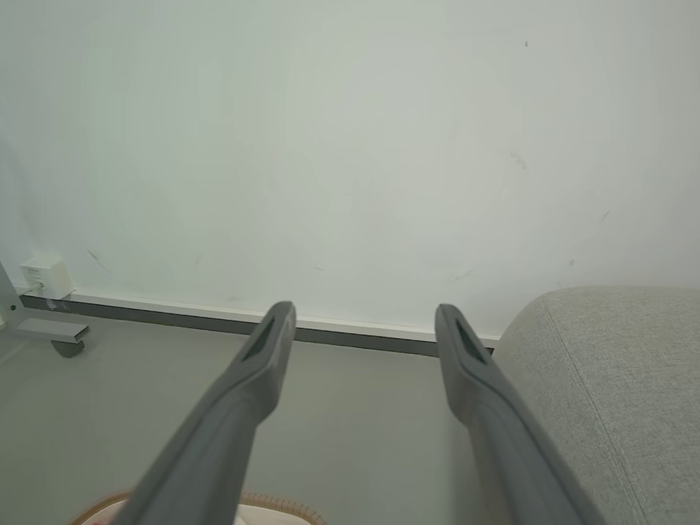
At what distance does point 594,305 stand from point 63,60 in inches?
36.72

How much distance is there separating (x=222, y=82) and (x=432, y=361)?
0.667 m

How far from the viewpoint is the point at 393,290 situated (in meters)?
0.734

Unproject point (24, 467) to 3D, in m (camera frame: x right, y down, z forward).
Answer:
(-0.543, 0.340, 0.568)

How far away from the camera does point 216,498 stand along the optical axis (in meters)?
0.060

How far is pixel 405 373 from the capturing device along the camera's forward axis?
741mm

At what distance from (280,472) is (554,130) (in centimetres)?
69.0

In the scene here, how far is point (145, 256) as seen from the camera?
0.832 meters

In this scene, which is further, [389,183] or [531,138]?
[389,183]

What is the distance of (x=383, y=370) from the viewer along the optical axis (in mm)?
754

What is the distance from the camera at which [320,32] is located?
0.565 meters

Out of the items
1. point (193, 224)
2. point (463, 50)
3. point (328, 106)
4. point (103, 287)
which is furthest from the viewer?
point (103, 287)

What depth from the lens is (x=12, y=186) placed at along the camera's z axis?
827mm

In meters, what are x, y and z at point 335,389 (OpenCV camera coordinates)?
(-0.030, 0.256, 0.710)

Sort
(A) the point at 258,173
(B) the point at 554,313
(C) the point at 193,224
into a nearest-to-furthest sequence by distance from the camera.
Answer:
(B) the point at 554,313
(A) the point at 258,173
(C) the point at 193,224

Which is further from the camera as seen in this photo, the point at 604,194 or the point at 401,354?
the point at 401,354

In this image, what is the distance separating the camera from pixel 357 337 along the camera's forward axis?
0.800 metres

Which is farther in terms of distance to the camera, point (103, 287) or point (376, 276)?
point (103, 287)

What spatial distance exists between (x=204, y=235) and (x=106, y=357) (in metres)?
0.366

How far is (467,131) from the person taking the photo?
0.576m

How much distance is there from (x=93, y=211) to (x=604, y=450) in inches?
38.23

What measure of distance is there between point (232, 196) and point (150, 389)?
16.68 inches

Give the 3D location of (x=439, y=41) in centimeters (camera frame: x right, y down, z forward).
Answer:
(13.0, -32.2, 53.4)
